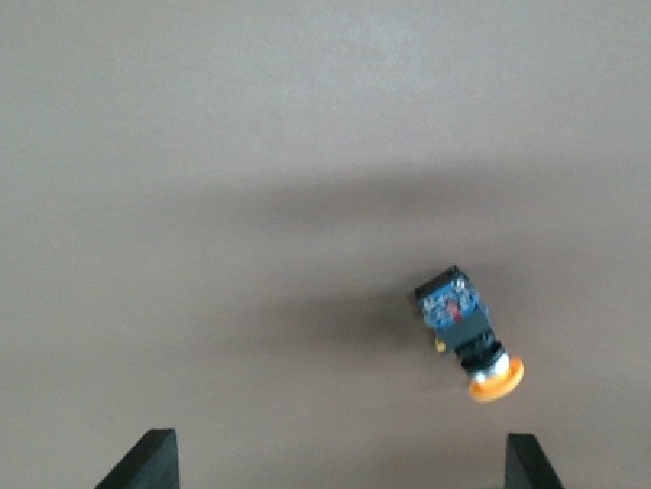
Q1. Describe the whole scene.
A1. A small device with a blue patterned section, a black body and a rounded orange end lies on a plain greyish-beige surface. Soft shadows stretch across the surface, and dark gripper tips show at the bottom edge.

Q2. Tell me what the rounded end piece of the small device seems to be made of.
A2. Plastic, by the look of it

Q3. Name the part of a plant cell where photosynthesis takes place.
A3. The chloroplast

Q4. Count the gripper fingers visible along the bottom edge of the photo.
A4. There are two gripper fingers visible.

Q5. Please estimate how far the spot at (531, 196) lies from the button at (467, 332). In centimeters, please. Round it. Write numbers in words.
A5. Ten centimetres.

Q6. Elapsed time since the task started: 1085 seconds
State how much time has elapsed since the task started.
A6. 1085 seconds have elapsed since the task started.

